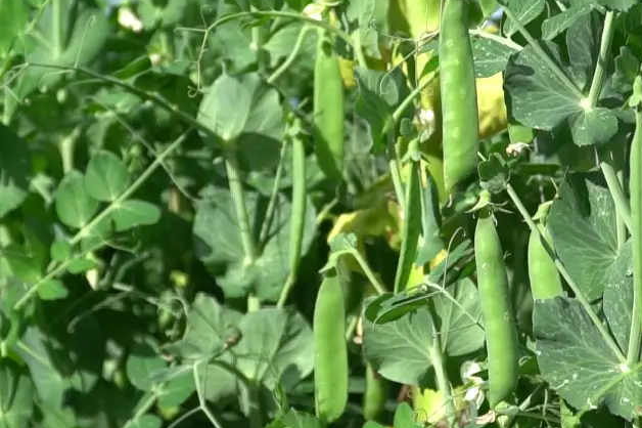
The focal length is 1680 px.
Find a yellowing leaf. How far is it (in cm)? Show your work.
Pixel: (491, 105)
Edges: (492, 75), (492, 135)
Size in the image = 135 - 75 = 60 px
True size ≈ 2.6 cm
Distance = focal length · true size / size in the image = 1680 · 2.6 / 60 = 72.8 cm
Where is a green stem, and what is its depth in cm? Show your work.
Pixel: (565, 274)
Edges: (506, 186), (625, 365)
Size in the image = √((625 - 506)² + (365 - 186)²) = 215 px
True size ≈ 7.7 cm
Distance = focal length · true size / size in the image = 1680 · 7.7 / 215 = 60.2 cm
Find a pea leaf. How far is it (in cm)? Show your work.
Pixel: (244, 347)
Edges: (165, 346), (313, 354)
Size in the image = √((313 - 165)² + (354 - 346)²) = 148 px
True size ≈ 7.0 cm
Distance = focal length · true size / size in the image = 1680 · 7.0 / 148 = 79.5 cm
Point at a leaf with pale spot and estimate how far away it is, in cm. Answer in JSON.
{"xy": [588, 362], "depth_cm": 60.6}
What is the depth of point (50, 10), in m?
0.896
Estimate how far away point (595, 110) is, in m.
0.603
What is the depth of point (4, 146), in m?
0.833
